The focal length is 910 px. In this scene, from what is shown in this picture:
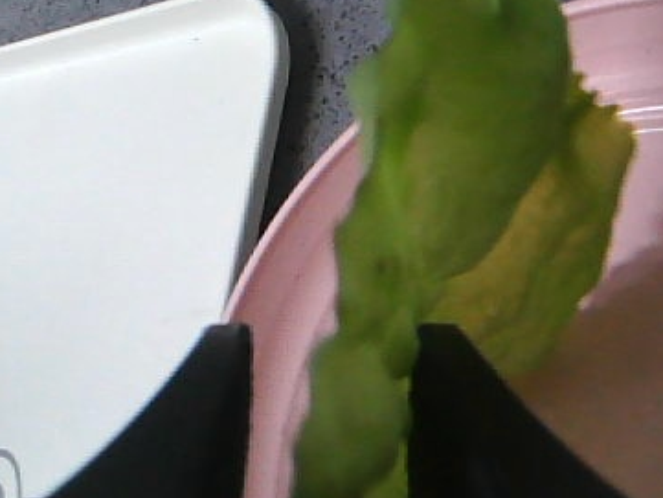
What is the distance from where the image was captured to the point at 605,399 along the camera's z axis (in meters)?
0.186

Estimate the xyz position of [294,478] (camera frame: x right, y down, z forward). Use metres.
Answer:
(-0.004, 0.026, 0.105)

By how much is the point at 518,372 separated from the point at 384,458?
3.54 inches

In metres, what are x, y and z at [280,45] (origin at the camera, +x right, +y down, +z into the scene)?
(-0.016, -0.061, 0.269)

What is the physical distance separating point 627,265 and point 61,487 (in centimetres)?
13.8

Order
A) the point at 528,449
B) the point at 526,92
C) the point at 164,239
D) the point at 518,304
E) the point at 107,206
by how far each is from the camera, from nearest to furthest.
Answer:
the point at 528,449, the point at 526,92, the point at 518,304, the point at 164,239, the point at 107,206

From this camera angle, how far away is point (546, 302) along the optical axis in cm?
15.9

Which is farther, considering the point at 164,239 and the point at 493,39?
the point at 164,239

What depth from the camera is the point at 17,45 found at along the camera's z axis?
379 mm

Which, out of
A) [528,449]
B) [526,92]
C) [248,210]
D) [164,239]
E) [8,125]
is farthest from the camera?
[8,125]

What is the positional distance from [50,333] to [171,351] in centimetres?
6.3

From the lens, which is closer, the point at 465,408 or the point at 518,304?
the point at 465,408

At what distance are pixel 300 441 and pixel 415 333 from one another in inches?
1.06

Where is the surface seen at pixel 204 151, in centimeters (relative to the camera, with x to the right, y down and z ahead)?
(-4.0, -3.1, 28.6)

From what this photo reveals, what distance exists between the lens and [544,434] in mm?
92

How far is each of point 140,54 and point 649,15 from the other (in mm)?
201

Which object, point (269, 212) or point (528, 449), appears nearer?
point (528, 449)

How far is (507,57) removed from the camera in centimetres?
11.2

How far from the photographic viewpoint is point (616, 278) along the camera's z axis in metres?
0.190

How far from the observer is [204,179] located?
283 mm

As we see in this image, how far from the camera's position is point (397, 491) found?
0.125 metres

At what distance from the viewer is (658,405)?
181 millimetres
